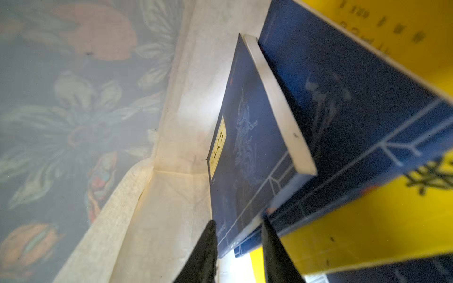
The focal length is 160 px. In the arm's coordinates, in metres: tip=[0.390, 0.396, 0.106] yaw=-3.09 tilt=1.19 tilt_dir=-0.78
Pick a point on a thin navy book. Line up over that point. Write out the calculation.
Thin navy book: at (245, 136)
Going straight down, the gripper lands at: (245, 226)
Gap right in the image ~ 0.006 m
Gap up in the image ~ 0.053 m
Image right, in the arm's axes = (cos(yaw), sin(yaw)) = (cos(-3.09), sin(-3.09)) = (-0.999, -0.052)
Image up, in the arm's axes = (-sin(yaw), cos(yaw)) = (0.052, -0.999)
Move = gap right * image right + gap up * image up = 0.006 * (-0.999, -0.052) + 0.053 * (0.052, -0.999) = (-0.003, -0.053) m
New position = tip + move = (0.390, 0.396) + (-0.003, -0.053) = (0.387, 0.343) m
Length of the move = sqrt((-0.003)**2 + (-0.053)**2) = 0.053 m
Lined up already (within 0.02 m)? 0.053 >= 0.02, so no
